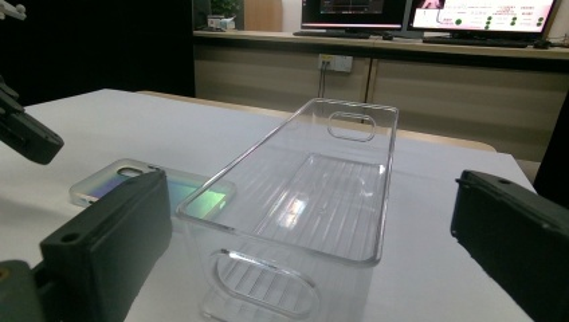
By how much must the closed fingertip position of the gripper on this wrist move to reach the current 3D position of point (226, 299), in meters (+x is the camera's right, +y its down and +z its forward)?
(-0.043, 0.076, 0.058)

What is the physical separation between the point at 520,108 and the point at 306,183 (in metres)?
1.472

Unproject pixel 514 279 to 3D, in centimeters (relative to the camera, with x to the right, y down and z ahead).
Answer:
(5.6, 2.9, 7.0)

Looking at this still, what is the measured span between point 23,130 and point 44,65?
1061 millimetres

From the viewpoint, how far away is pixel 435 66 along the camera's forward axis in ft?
4.475

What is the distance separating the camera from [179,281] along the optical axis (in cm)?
19.6

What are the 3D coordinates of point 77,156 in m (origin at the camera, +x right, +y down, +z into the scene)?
(-0.257, -0.005, 0.360)

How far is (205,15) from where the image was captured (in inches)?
85.28

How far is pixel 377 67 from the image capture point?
4.768 ft

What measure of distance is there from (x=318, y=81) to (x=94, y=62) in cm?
102.8

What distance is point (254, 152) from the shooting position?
21.5 centimetres

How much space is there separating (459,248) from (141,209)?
0.791ft

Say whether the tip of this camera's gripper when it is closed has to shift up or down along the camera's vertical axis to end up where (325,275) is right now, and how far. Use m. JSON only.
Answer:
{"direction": "down", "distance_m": 0.042}

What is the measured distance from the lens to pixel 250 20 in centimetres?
272.1

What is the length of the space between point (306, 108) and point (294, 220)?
130 millimetres

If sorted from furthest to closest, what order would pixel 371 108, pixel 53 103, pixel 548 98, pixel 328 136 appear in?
pixel 548 98, pixel 53 103, pixel 328 136, pixel 371 108

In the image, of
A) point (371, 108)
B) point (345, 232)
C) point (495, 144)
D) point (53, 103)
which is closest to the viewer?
point (345, 232)

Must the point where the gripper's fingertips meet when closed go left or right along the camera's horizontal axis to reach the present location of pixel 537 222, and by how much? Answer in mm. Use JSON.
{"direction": "right", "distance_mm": 46}

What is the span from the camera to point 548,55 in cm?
95.8

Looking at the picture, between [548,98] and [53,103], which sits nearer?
[53,103]

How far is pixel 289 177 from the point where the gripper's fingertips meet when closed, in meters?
0.200

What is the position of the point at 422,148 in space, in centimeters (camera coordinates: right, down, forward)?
(19.0, -1.7, 40.0)

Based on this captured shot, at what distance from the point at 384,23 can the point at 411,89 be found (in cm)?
47.2

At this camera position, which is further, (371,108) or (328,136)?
(328,136)

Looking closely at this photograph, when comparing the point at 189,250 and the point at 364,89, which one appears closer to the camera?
the point at 189,250

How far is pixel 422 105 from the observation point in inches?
57.31

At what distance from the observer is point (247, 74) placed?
5.529 feet
